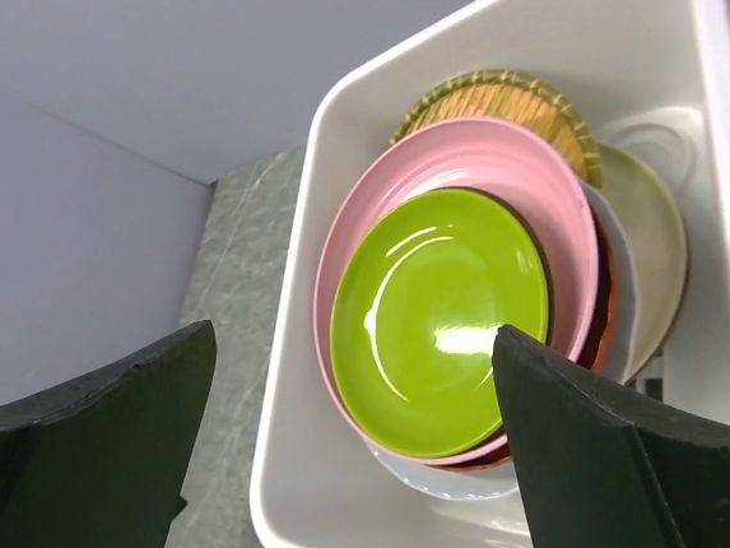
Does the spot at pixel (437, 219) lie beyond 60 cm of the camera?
Nope.

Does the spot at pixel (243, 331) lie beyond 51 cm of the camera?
Yep.

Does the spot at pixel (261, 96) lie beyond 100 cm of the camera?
Nope.

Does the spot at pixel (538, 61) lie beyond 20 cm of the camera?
Yep.

